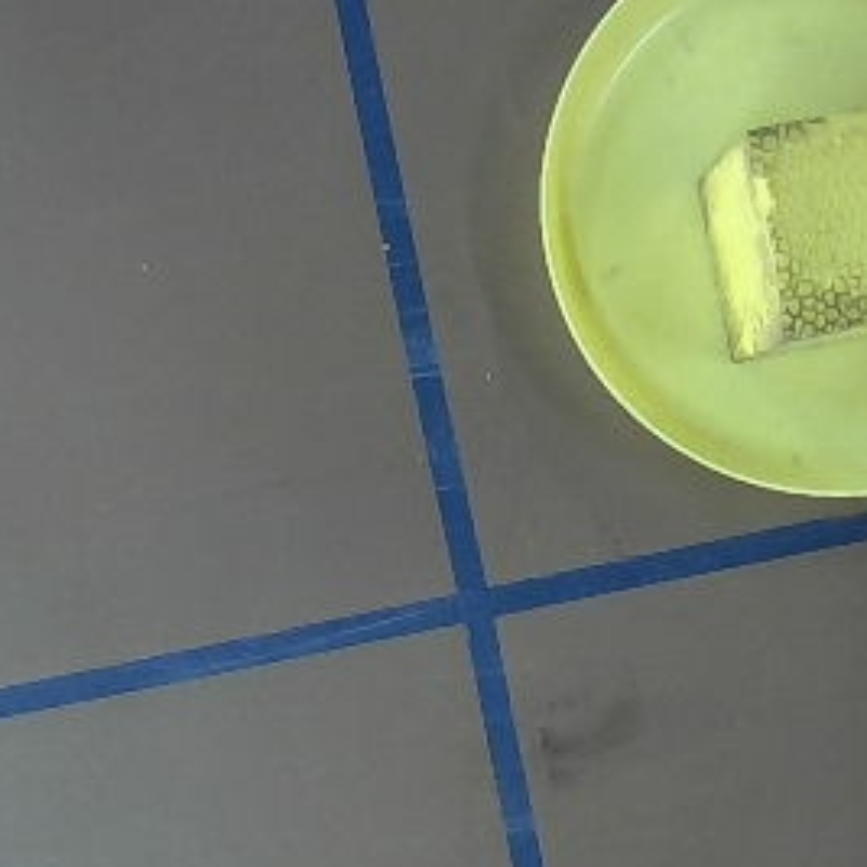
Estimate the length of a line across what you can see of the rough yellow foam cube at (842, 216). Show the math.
True size: about 5.9 cm
Edge pixels: (822, 118), (865, 328)
Size in pixels = sqrt((865 - 822)^2 + (328 - 118)^2) = 214 px
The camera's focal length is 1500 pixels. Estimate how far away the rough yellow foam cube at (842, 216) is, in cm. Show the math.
Depth = focal length * true size / size in pixels = 1500 * 5.9 / 214 = 41.4 cm
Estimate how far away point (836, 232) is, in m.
0.419
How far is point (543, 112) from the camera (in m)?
0.484
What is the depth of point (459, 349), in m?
0.486
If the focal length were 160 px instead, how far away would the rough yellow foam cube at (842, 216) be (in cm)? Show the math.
Depth = focal length * true size / size in pixels = 160 * 5.9 / 214 = 4.4 cm
